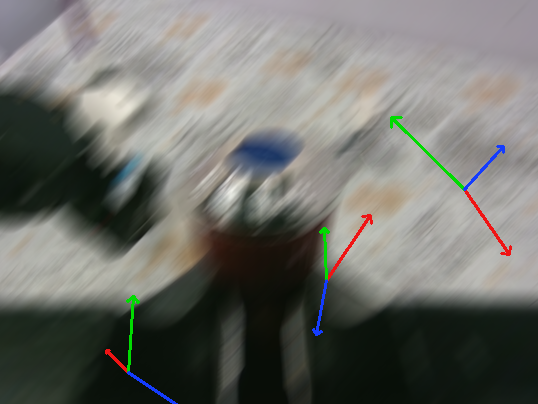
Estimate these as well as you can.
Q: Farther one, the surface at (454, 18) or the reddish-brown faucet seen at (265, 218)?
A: surface at (454, 18)
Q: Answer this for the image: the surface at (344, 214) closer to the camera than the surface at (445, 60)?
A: Yes.
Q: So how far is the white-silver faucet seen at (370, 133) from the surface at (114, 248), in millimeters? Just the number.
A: 376
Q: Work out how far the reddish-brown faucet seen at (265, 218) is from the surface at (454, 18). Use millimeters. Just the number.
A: 669
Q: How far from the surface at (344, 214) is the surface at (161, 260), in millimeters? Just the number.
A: 255
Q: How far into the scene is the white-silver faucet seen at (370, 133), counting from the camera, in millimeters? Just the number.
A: 489
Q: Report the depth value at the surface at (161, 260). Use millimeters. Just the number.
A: 441
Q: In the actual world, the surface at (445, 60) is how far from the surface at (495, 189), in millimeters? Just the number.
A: 280
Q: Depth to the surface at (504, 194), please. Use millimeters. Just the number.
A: 452
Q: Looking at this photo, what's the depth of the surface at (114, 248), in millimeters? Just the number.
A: 335
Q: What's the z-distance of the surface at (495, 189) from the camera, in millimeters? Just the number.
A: 458
